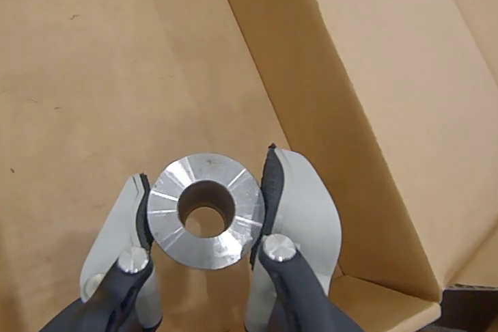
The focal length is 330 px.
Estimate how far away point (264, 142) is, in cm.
19.2
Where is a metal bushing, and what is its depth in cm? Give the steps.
Pixel: (201, 247)
Edges: (205, 153), (205, 270)
Span in pixels = 270 - 153 = 117 px
Physical span ≈ 3.9 cm
Distance = focal length * physical span / span in pixels = 330 * 3.9 / 117 = 11.0 cm
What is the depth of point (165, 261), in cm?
17.7
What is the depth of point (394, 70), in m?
0.15
